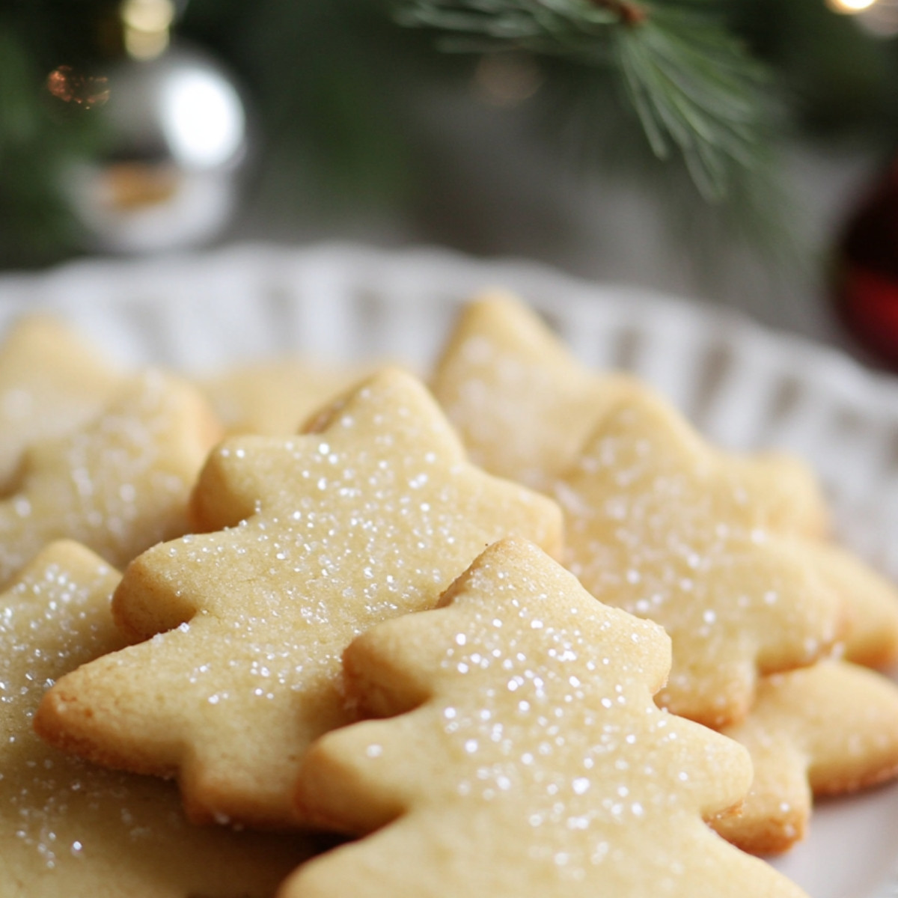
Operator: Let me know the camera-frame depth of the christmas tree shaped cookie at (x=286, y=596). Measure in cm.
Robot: 24.6
